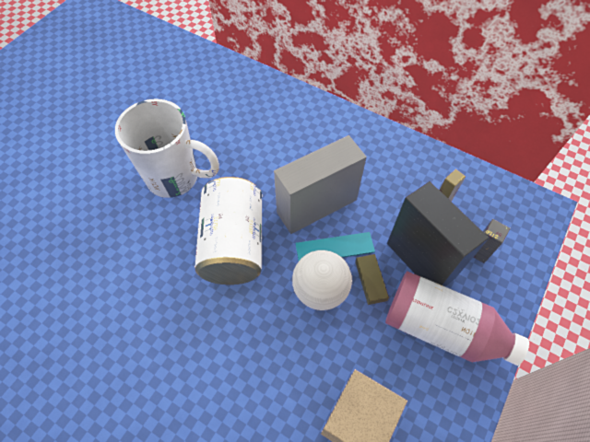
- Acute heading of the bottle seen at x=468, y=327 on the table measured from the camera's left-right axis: 26 deg
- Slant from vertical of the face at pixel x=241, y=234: 62 deg
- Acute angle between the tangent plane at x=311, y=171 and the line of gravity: 90 deg
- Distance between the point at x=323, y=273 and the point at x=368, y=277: 3 inches
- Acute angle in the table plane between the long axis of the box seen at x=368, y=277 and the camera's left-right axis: 78 deg
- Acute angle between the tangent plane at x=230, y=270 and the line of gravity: 0 deg
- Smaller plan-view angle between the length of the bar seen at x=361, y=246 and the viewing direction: 81 deg
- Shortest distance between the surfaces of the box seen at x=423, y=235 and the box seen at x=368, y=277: 1 inch
